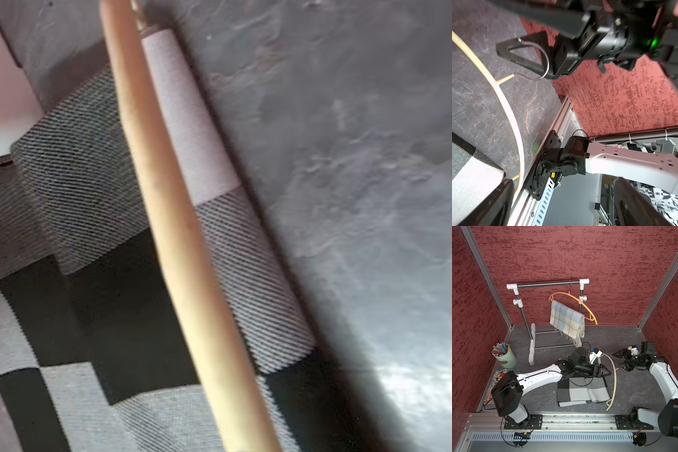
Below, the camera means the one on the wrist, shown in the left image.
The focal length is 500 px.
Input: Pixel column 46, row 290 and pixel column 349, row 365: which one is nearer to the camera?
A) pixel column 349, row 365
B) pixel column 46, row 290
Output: A
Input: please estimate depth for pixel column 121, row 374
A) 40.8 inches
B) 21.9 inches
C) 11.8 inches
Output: C
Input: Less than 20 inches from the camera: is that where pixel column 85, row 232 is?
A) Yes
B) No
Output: A
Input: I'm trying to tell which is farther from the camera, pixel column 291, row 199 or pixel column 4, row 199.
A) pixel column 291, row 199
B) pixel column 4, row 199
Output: B
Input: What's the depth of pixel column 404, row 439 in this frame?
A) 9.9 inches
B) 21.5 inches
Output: A
